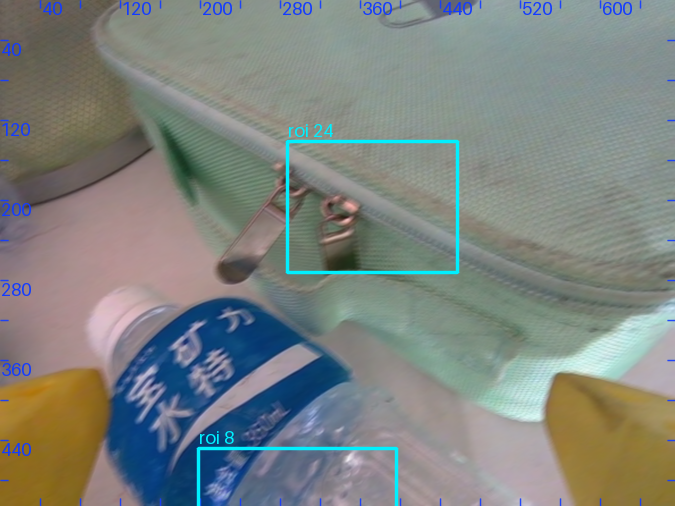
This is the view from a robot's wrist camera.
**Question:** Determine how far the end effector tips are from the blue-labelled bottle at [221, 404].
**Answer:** 0.03 meters

